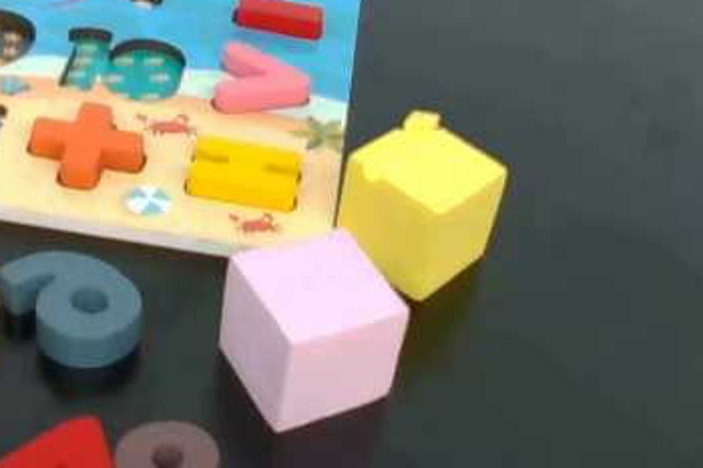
Trading the positions of the yellow cube @ (422, 189) and the pale pink cube @ (316, 320), which of them, the yellow cube @ (422, 189) or the pale pink cube @ (316, 320), moves to the right?
the pale pink cube

In image terms, which way, right or left, should the gripper shift to go from the yellow cube @ (422, 189) over to the pale pink cube @ (316, 320)?
left

